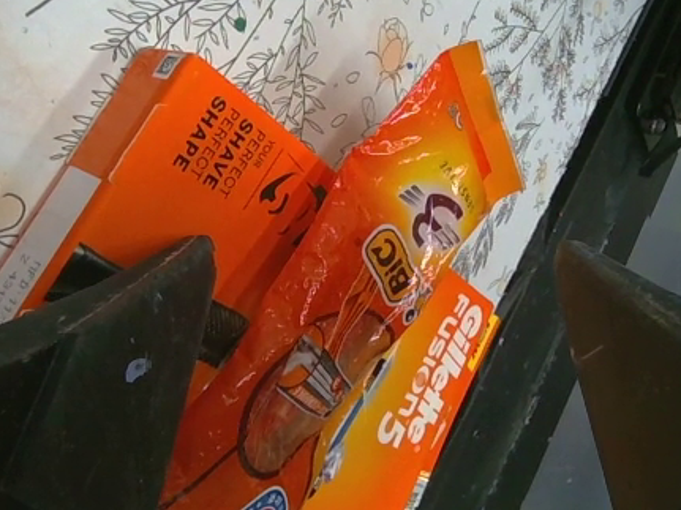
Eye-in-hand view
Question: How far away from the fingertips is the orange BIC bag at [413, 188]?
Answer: 3.5 centimetres.

